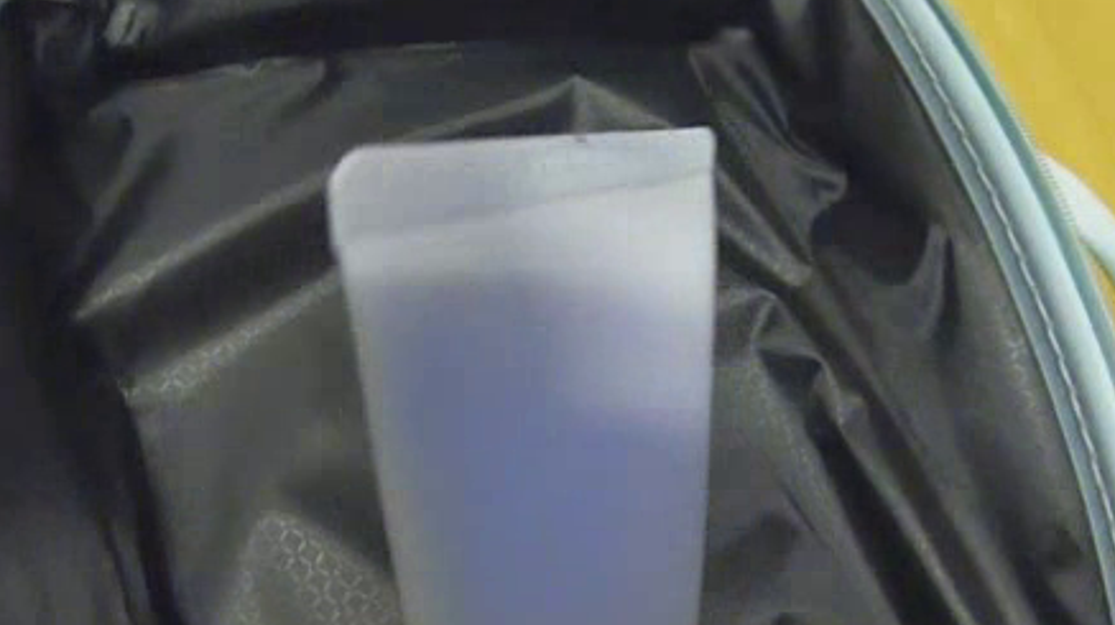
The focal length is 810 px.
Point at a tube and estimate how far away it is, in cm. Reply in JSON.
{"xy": [537, 498], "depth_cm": 8.7}
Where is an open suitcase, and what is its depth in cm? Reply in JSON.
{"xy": [230, 332], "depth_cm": 17.0}
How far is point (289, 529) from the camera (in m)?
0.16
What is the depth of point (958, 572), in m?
0.17
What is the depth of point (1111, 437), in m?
0.14
